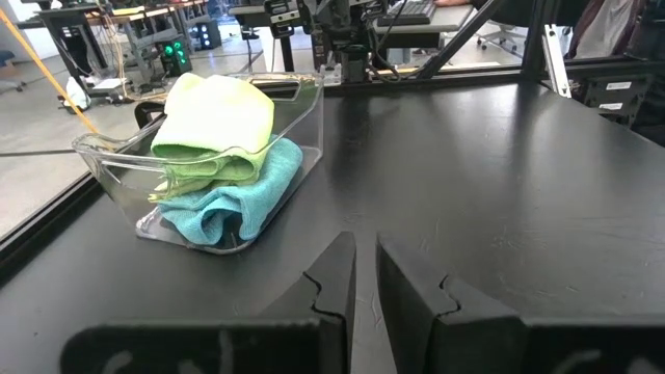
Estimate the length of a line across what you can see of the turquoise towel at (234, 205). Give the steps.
Physical span ~ 13.4 cm
Edge pixels: (181, 233), (293, 175)
Span in pixels = sqrt((293 - 181)**2 + (233 - 175)**2) = 126 px
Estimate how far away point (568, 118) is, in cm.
51.8
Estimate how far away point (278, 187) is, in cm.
35.6
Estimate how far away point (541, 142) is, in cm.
45.9
